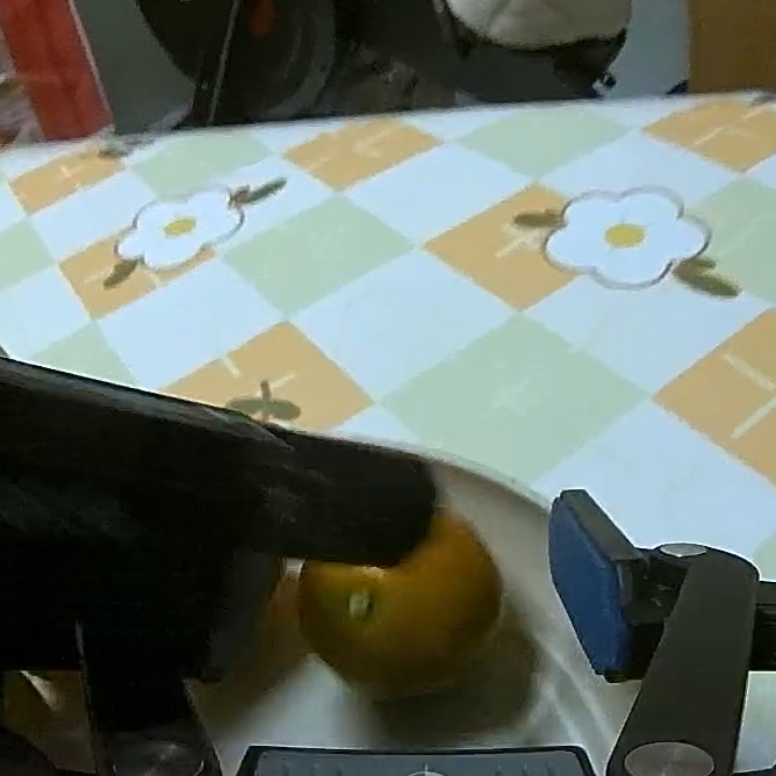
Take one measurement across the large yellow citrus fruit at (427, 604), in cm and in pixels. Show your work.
Real span ~ 3.9 cm
Edge pixels: (314, 651), (499, 575)
Span in pixels = sqrt((499 - 314)**2 + (651 - 575)**2) = 200 px
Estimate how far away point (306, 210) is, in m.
0.342
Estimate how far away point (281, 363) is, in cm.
27.4
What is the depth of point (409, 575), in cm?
15.4
